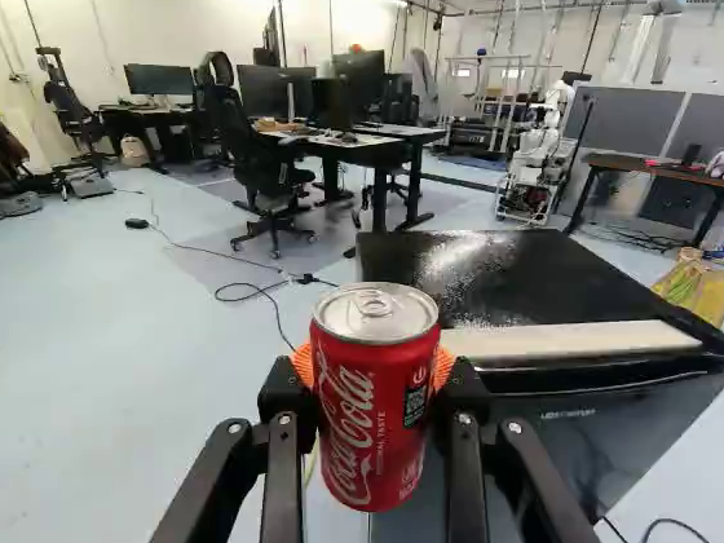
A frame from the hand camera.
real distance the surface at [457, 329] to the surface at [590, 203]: 350 cm
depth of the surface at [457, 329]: 40 cm
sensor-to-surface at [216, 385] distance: 130 cm
